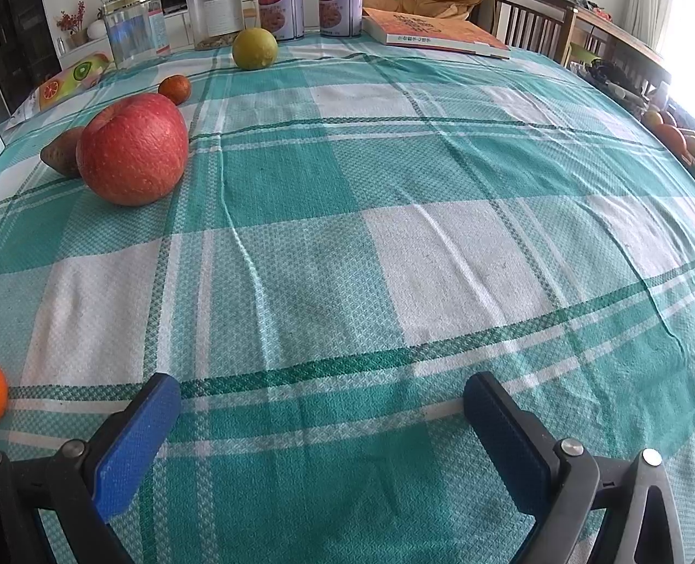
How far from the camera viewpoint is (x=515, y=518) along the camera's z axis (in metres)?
0.083

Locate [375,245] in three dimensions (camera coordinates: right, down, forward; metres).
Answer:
(0.013, -0.016, 0.150)

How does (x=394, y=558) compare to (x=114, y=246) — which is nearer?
(x=394, y=558)

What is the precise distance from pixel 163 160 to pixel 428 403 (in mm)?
163

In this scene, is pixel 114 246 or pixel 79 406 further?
pixel 114 246

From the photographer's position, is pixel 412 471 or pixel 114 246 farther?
pixel 114 246

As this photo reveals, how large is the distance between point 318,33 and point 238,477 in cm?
54.7

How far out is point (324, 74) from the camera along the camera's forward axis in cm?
28.7

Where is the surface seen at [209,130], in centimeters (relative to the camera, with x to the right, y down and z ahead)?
(-9.8, -11.1, 21.2)

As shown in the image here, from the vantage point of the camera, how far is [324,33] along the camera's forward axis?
39.7 centimetres

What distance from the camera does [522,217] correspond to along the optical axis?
0.171 metres

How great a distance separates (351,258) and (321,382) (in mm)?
57

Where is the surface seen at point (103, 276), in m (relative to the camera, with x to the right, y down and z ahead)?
(-0.118, -0.002, 0.134)

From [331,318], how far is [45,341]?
13.7cm

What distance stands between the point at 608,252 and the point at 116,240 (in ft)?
0.928

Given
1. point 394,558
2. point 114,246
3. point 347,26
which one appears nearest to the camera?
point 394,558

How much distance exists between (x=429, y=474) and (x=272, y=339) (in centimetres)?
7.3

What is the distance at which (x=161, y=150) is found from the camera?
14.1cm

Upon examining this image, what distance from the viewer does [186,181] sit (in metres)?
0.176

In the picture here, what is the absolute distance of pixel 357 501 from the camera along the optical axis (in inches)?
3.45

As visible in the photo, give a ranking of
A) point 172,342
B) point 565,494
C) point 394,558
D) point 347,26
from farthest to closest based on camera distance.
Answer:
point 347,26 > point 172,342 > point 394,558 > point 565,494

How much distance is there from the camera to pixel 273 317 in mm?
126

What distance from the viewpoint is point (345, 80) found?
10.88 inches
